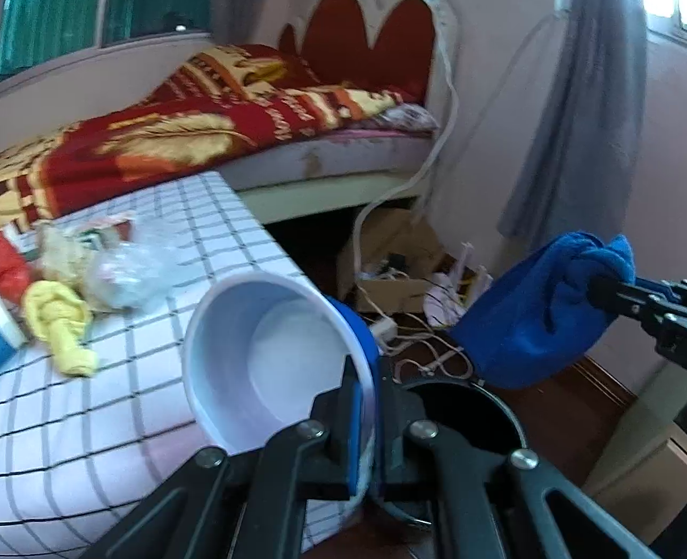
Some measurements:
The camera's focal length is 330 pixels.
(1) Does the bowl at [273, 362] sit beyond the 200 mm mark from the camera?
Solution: No
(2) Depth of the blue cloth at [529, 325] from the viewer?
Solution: 167 mm or so.
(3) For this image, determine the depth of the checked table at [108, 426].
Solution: The camera is 162 mm from the checked table at [108, 426].
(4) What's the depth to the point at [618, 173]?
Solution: Estimated at 429 mm.
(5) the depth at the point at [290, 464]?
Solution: I'd estimate 66 mm.
